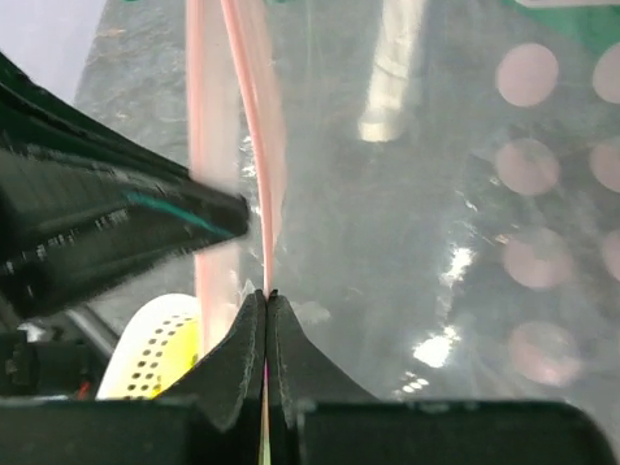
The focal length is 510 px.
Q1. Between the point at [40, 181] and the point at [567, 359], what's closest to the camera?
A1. The point at [40, 181].

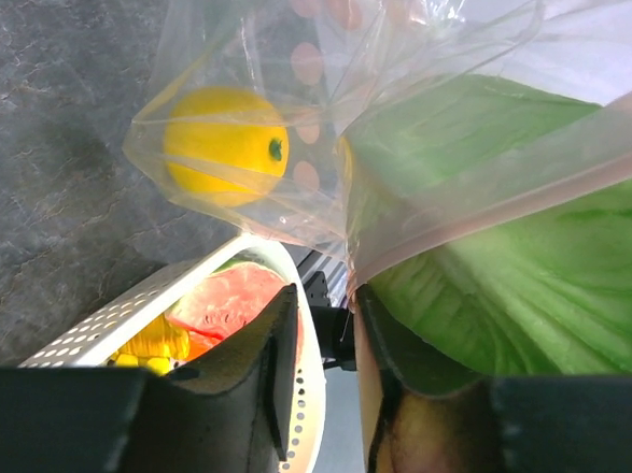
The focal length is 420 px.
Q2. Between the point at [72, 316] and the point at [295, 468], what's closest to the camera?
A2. The point at [72, 316].

